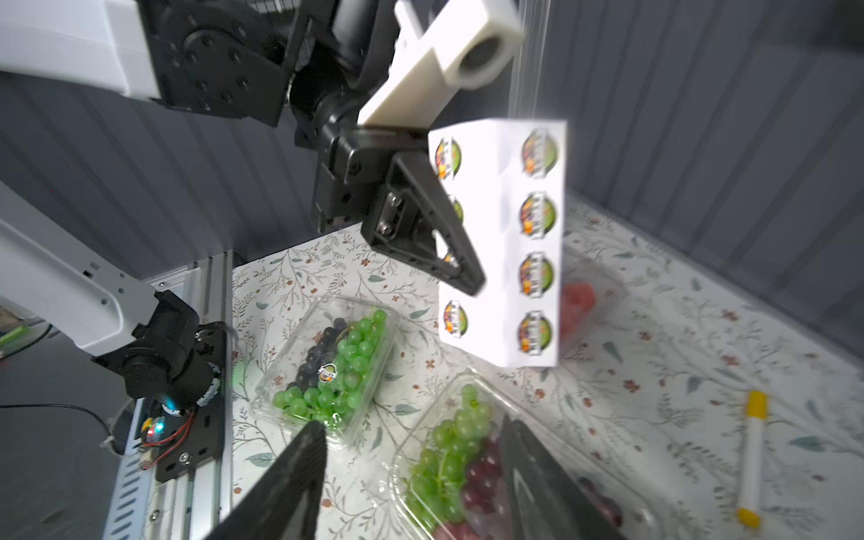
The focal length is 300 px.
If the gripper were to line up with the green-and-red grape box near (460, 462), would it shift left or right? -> right
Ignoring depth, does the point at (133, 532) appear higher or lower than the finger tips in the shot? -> lower
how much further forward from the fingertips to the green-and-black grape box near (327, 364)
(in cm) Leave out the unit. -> 22.3
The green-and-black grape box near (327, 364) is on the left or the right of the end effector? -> left
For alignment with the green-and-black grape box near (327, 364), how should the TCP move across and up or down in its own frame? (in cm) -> left: 11.6; down: 18.4
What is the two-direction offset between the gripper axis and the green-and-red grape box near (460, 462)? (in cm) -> right: 3.9; down: 20.3
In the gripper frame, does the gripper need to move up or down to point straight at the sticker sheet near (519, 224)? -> up
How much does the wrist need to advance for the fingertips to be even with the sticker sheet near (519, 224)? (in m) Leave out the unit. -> 0.083
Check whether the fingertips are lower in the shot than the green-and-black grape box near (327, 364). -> yes
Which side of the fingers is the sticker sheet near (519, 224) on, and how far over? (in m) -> right: 0.049
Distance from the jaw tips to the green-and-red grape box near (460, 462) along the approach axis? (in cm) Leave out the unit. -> 12.1
